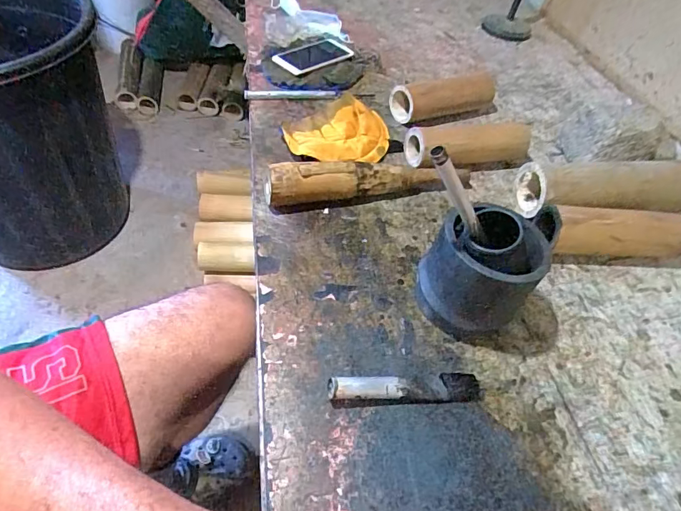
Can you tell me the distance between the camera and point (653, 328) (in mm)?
514

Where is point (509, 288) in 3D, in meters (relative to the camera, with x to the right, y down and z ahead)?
(0.150, 0.030, 0.403)

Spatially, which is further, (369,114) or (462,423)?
(369,114)

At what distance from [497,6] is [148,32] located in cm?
115.3

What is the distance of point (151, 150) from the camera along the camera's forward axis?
1.324 m

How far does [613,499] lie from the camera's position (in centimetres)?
38.0

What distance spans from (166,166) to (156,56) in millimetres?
550

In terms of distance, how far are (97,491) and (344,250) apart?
33.9 centimetres

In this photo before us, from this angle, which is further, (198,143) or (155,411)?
(198,143)

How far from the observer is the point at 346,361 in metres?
0.426

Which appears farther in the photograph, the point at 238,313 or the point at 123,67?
the point at 123,67

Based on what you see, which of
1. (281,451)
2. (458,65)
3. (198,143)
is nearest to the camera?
(281,451)

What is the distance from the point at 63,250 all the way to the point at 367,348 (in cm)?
90.6

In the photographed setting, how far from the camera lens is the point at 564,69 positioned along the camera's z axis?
2.993ft

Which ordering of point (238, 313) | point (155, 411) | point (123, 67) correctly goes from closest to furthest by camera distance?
point (155, 411), point (238, 313), point (123, 67)

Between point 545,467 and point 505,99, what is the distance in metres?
0.640

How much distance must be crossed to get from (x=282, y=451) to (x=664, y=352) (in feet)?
1.391

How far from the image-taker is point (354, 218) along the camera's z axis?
55.2 cm

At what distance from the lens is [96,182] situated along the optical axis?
1.039 metres

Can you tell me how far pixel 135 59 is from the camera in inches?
64.06

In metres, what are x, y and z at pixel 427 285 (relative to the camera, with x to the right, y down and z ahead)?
(0.088, 0.031, 0.456)

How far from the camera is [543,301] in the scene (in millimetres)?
514

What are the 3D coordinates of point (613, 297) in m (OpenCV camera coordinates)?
(0.322, 0.049, 0.536)
